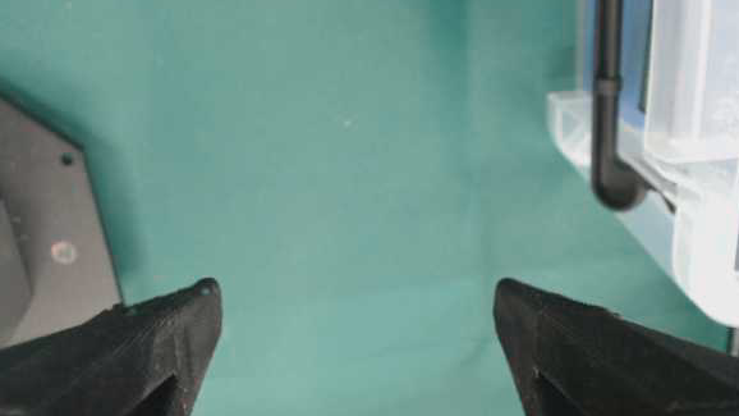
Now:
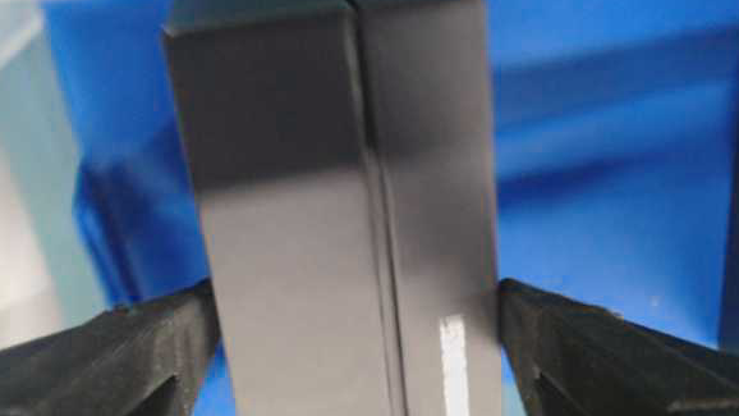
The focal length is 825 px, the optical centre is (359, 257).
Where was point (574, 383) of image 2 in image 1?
on the gripper
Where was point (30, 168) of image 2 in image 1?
out of view
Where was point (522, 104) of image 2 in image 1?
out of view
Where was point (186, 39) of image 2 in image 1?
out of view
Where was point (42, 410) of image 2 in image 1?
on the gripper
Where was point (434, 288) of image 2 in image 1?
out of view
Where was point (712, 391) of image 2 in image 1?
on the gripper
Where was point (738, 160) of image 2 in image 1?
out of view
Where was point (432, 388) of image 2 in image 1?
out of view
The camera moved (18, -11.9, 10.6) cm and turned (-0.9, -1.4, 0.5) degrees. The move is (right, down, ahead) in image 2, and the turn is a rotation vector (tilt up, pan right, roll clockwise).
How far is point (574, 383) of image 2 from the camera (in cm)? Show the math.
In image 1: it moves with the camera, so can't triangulate
Depth by eye: about 12.3 cm
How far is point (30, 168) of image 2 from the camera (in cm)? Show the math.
In image 1: out of view, so can't triangulate
Depth by eye: about 18.1 cm
